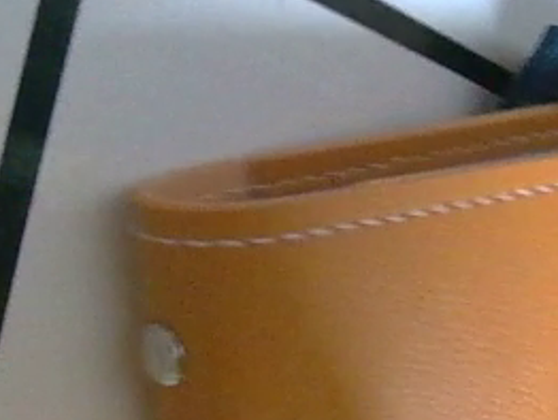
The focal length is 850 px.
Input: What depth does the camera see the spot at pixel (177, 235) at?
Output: The camera is separated from the spot at pixel (177, 235) by 0.080 metres.
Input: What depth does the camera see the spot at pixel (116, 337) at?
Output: The camera is separated from the spot at pixel (116, 337) by 0.091 metres.
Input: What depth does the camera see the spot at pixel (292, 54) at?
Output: The camera is separated from the spot at pixel (292, 54) by 0.100 metres.
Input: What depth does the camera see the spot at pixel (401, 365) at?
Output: The camera is separated from the spot at pixel (401, 365) by 0.089 metres.
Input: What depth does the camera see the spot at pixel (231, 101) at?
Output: The camera is separated from the spot at pixel (231, 101) by 0.095 metres.
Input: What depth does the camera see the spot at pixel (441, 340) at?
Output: The camera is separated from the spot at pixel (441, 340) by 0.091 metres.
